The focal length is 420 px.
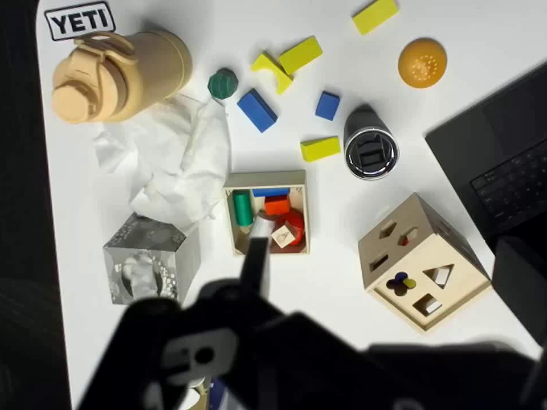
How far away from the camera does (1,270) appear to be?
1.979m

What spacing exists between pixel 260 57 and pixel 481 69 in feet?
1.089

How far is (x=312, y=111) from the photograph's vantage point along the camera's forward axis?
669 millimetres

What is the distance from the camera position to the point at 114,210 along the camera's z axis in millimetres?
795

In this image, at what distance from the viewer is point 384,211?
2.387ft

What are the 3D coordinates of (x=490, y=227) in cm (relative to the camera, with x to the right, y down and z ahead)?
(37.7, 3.9, 70.4)

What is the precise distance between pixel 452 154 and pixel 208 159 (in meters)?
0.399

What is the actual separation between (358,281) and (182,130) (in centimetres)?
42.8

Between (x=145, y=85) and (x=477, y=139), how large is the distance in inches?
19.60

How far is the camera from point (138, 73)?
483mm

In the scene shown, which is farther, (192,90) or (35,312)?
(35,312)

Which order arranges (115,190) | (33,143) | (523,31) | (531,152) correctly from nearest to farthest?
(523,31)
(531,152)
(115,190)
(33,143)

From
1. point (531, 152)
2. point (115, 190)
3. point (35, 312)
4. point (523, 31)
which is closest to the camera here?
point (523, 31)

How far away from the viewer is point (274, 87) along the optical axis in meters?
0.658

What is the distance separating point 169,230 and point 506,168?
1.857 feet

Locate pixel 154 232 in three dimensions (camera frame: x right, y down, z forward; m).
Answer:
(-0.197, 0.045, 0.709)

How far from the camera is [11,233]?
1.884 meters

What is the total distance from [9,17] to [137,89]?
1.362 metres

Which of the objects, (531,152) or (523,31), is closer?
(523,31)

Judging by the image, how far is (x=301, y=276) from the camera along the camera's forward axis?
81.0 centimetres

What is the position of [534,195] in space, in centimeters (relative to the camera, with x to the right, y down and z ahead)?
(43.4, -1.7, 67.1)

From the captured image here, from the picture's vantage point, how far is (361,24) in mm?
597

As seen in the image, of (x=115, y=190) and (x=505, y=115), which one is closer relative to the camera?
(x=505, y=115)
